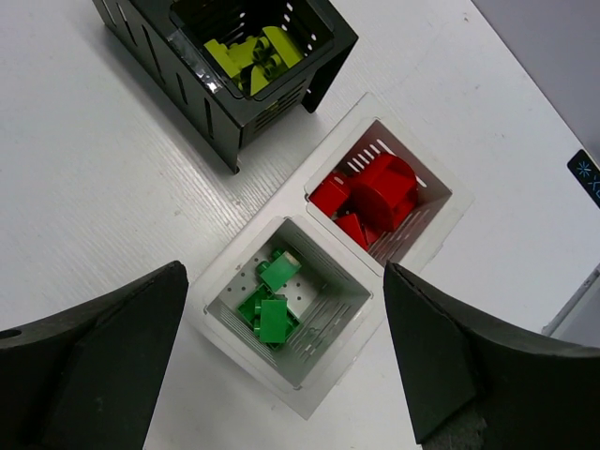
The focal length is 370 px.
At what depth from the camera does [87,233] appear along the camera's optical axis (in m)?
0.33

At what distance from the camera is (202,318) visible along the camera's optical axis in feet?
0.70

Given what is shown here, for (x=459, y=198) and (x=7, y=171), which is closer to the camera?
(x=459, y=198)

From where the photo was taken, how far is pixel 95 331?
83 millimetres

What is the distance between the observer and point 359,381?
36.2cm

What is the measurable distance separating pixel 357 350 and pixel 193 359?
17.3 cm

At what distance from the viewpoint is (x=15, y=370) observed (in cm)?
6.0

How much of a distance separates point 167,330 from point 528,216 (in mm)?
426

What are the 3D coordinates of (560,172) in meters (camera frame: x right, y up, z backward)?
(0.309, 0.069, -0.432)

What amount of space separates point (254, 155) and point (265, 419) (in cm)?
25.2

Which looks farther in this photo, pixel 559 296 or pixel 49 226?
pixel 559 296

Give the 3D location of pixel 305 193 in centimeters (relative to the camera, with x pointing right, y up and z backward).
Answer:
(0.3, 2.3, -23.2)

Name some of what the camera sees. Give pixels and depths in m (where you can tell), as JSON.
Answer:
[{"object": "small dark tag", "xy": [586, 171]}, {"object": "white basket", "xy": [328, 361], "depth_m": 0.227}]

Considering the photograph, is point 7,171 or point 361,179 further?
point 7,171

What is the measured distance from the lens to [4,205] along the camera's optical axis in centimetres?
31.3

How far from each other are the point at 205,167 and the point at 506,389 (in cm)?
32.6

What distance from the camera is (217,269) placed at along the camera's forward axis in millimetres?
218

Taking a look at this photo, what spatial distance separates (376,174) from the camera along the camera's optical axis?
0.26 metres
